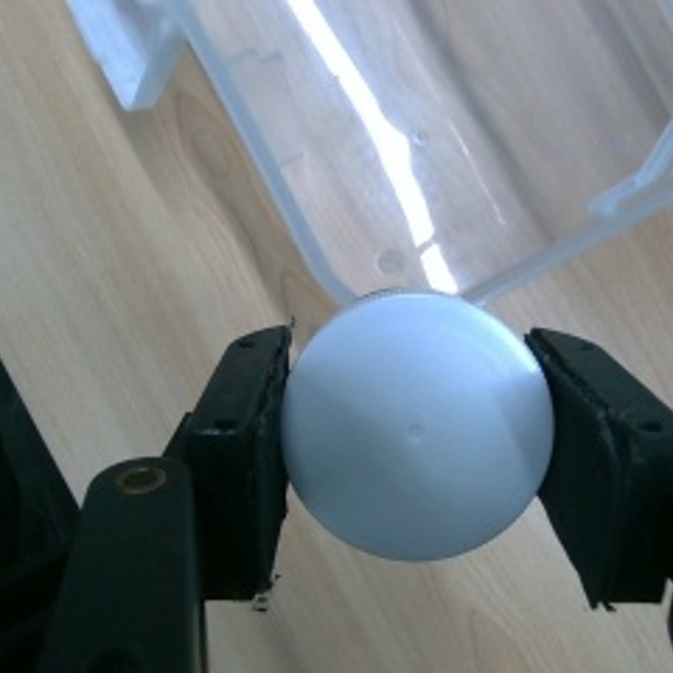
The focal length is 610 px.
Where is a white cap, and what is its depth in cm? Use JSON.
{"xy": [416, 408], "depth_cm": 8.3}
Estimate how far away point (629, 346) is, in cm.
27.8
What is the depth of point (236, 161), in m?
0.282
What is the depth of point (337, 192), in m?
0.281
